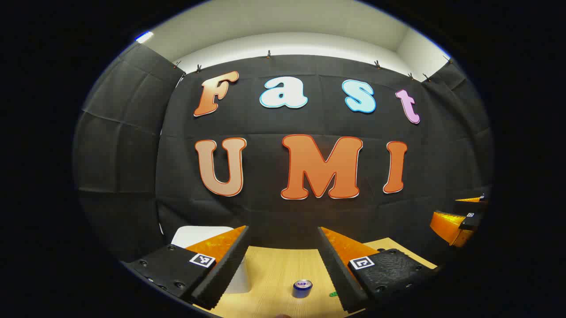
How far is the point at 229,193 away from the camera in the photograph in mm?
410

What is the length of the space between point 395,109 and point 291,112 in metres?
0.397

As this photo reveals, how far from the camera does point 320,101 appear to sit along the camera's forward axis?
15.03 inches

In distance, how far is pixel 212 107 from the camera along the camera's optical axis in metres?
0.413

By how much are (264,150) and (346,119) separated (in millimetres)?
264

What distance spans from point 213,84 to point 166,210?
1.960 ft

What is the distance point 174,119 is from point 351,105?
2.140 ft

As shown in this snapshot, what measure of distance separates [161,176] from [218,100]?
400mm

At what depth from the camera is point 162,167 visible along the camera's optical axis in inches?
16.27

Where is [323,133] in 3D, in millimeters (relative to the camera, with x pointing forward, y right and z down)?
(377, 117, -90)

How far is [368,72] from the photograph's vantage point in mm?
373

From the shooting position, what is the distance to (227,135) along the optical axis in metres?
0.406

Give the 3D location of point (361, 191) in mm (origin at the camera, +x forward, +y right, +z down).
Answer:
(364, 235, 101)

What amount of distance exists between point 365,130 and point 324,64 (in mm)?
311

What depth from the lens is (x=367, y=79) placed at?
372mm

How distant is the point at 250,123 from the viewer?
1.305 feet

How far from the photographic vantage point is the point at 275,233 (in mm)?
386

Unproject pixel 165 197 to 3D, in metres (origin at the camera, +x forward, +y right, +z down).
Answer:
(0.405, -0.465, 0.164)
